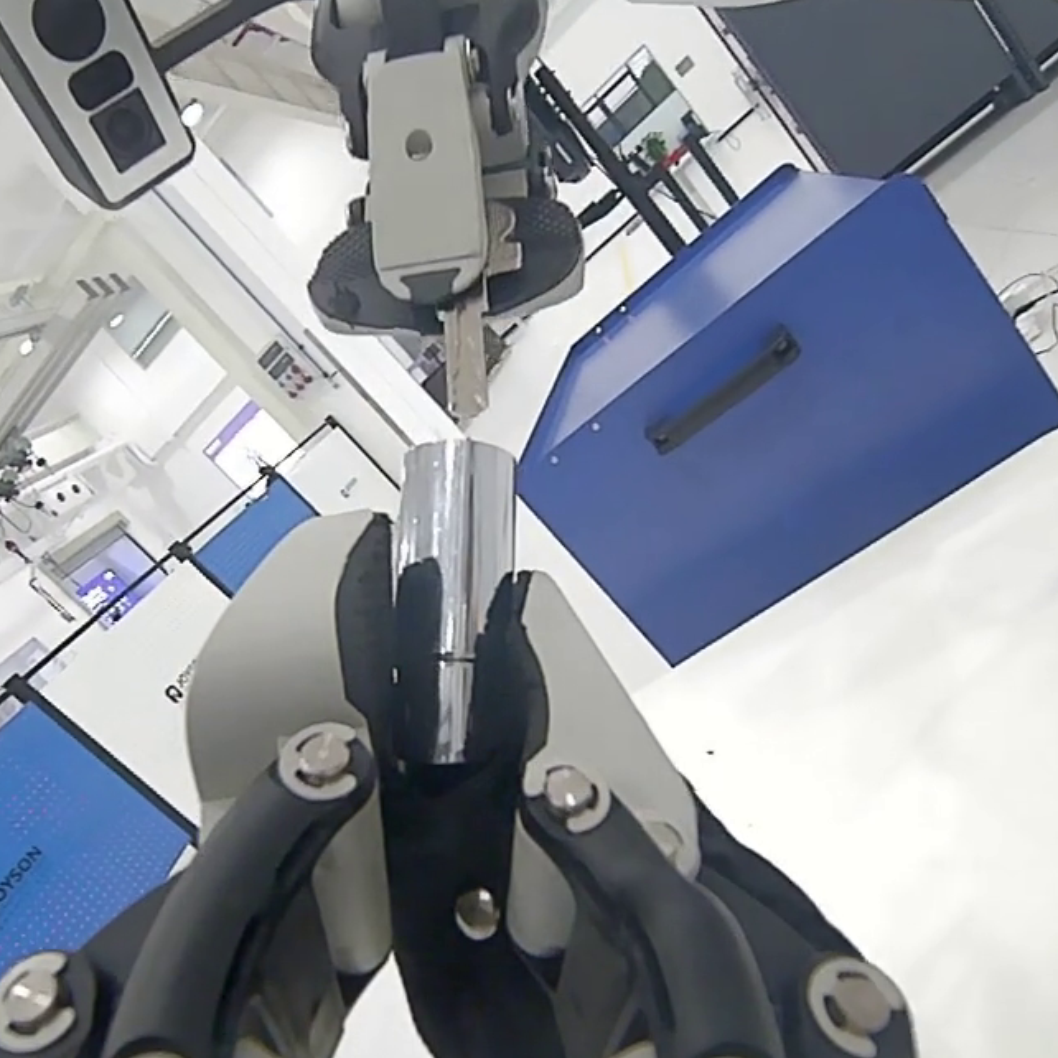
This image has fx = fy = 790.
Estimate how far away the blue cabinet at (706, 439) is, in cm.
63.5
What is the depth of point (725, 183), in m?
4.64
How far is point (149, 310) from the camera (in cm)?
627.6
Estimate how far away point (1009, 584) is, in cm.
49.3
